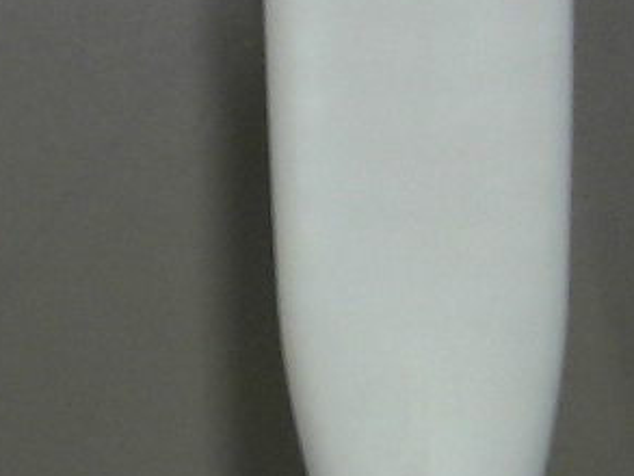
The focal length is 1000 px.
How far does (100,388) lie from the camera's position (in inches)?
9.50

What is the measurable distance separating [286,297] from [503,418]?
1.14 inches

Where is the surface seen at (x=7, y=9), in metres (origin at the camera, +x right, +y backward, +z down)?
(-0.068, -0.222, -0.050)

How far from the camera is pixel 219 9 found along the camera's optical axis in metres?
0.22

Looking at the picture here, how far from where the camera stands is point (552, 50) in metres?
0.11

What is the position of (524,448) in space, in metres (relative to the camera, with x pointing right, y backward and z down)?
(0.024, -0.117, 0.025)

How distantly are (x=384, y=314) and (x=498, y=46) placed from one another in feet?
0.10

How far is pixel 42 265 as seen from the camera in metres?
0.23

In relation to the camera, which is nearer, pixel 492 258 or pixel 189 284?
pixel 492 258

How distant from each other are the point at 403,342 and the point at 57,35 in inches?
5.60

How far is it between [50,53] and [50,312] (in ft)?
0.20

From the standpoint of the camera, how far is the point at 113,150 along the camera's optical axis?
230 millimetres

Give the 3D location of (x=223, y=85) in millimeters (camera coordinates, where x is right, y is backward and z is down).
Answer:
(-21, -228, -35)

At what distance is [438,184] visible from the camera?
110mm

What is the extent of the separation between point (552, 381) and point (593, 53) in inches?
5.16

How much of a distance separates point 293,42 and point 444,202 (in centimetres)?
2.5

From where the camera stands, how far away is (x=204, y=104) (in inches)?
9.01

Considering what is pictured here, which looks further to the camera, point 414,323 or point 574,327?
point 574,327

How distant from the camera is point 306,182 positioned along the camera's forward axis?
11.5 centimetres

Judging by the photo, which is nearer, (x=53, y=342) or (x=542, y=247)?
(x=542, y=247)

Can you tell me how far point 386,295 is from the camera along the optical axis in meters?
0.11
